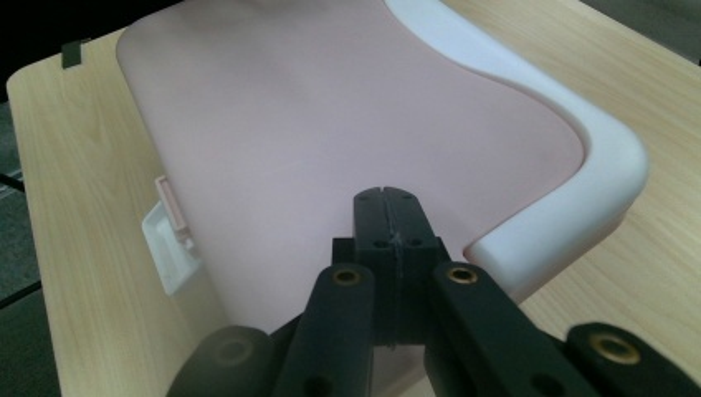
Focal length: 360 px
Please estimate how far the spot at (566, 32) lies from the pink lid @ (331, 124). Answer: 36.7 centimeters
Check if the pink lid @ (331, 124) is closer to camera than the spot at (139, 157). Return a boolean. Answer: true
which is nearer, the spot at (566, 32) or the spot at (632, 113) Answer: the spot at (632, 113)
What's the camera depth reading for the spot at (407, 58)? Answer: 16.7 centimeters
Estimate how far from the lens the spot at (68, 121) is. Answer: 36.5 centimeters
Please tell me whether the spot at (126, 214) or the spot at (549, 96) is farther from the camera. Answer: the spot at (126, 214)
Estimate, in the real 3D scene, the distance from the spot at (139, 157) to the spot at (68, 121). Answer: 10.4 centimeters
